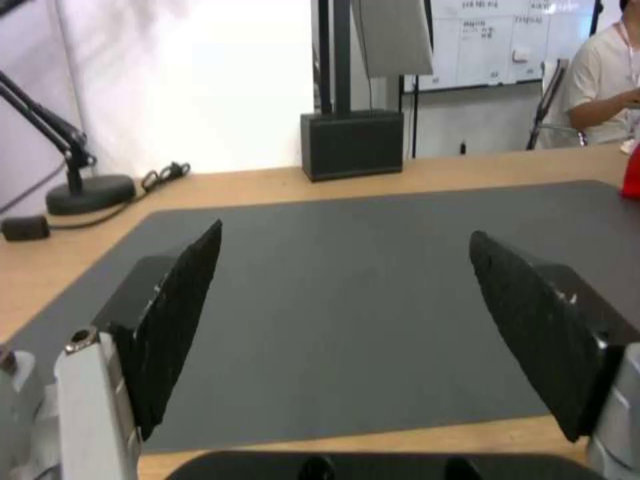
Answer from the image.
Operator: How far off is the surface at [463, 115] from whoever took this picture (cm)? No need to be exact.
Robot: 292 cm.
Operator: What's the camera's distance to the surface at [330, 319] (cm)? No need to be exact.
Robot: Estimated at 30 cm.
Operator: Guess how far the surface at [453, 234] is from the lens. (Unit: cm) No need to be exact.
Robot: Around 43 cm.
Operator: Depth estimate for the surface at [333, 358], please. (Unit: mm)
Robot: Looks like 260 mm.
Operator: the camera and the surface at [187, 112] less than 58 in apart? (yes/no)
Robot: yes
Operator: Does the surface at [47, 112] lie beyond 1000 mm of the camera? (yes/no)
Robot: no
